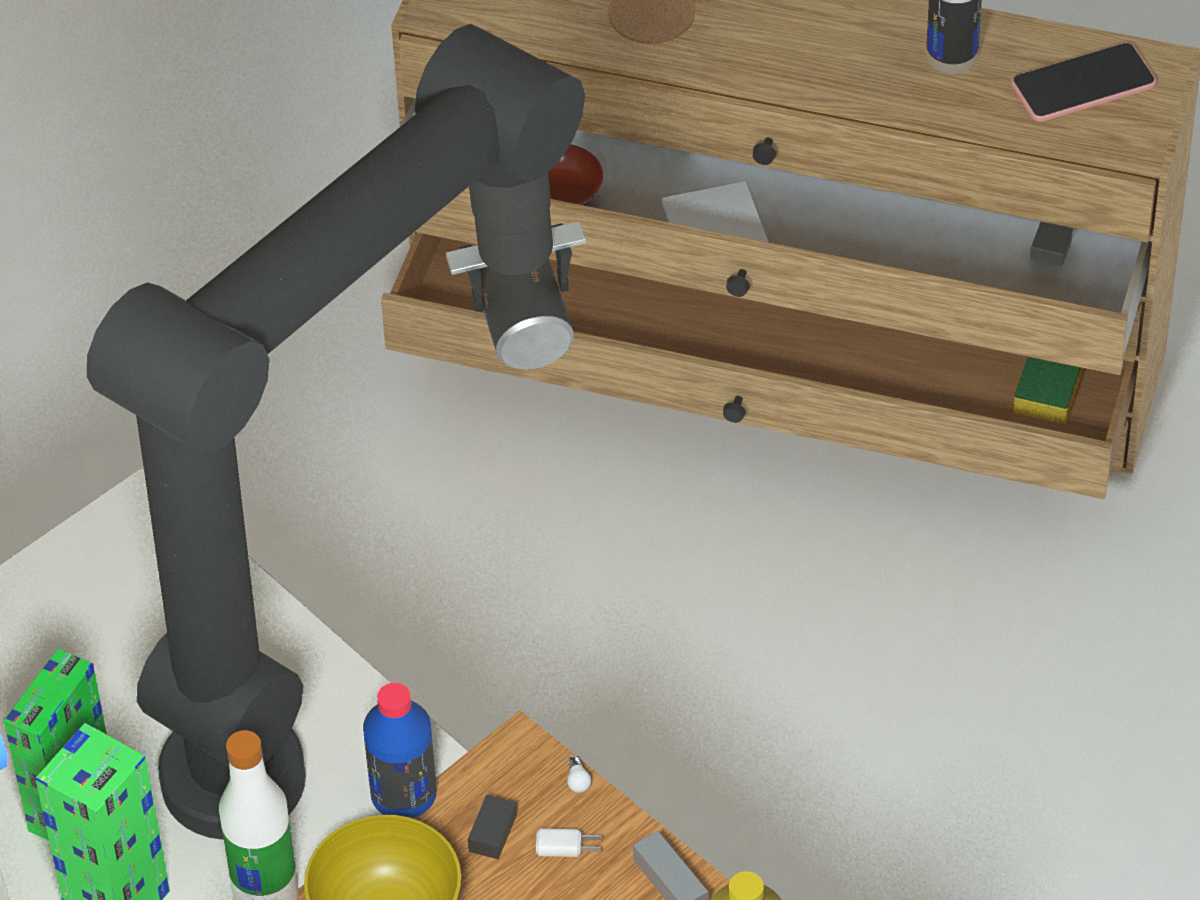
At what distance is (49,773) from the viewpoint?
11.997 feet

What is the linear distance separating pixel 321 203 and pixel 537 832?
655mm

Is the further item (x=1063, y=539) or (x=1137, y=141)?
(x=1063, y=539)

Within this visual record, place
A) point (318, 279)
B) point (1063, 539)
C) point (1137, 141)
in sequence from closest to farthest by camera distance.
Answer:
point (318, 279) → point (1137, 141) → point (1063, 539)

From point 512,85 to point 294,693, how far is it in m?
0.59

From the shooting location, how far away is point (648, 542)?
4992mm

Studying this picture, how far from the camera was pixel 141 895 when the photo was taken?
148.86 inches

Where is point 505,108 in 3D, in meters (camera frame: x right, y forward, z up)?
(-0.082, 3.647, 0.296)

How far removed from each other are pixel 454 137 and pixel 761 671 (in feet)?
4.54

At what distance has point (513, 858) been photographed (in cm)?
384.4

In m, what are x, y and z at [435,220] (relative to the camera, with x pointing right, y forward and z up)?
(-0.190, 4.862, 0.265)

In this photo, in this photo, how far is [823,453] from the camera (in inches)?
199.73

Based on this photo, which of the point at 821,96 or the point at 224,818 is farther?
the point at 821,96

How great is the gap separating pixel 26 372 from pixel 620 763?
0.95m

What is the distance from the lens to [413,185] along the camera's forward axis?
3589 mm

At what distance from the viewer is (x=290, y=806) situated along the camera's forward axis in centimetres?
387.2

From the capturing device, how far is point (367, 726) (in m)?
3.81
